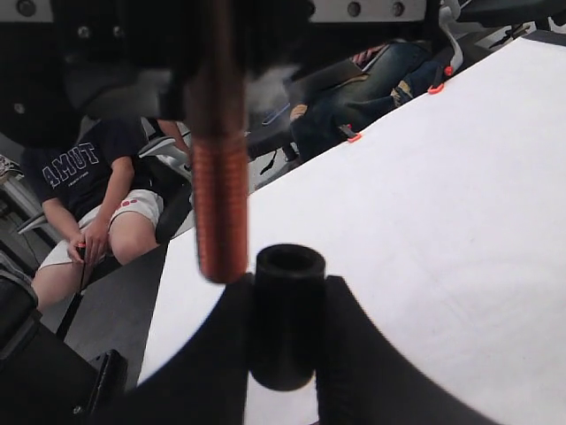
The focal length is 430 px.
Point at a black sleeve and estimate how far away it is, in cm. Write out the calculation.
Position in the image: (285, 313)
Edge pixels: (276, 389), (298, 244)
Span in the image = sqrt((298 - 276)^2 + (389 - 244)^2) = 147 px
Physical span ≈ 3.8 cm
Depth = focal length * physical span / span in the image = 430 * 3.8 / 147 = 11.1 cm
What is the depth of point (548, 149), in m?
0.398
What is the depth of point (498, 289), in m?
0.314
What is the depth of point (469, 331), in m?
0.300
